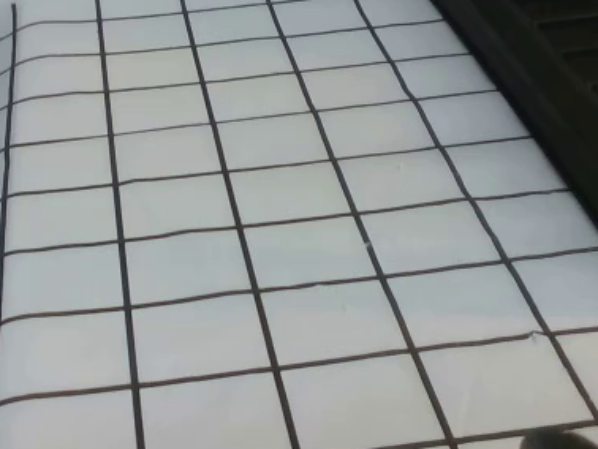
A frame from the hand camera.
Which sits closer to the camera, the spot at pixel (40, 261) or the spot at pixel (261, 62), in this frame? Answer in JSON.
Answer:
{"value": "spot at pixel (40, 261)"}
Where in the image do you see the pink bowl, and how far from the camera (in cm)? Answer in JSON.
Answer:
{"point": null, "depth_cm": null}
Does the spot at pixel (13, 113) lie beyond 20 centimeters of the camera? Answer in JSON.
Answer:
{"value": true}
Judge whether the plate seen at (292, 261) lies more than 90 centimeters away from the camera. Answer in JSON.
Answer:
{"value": null}
Point to the gridded table, then give the depth in cm. Answer in JSON.
Answer:
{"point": [220, 277], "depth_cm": 40.6}
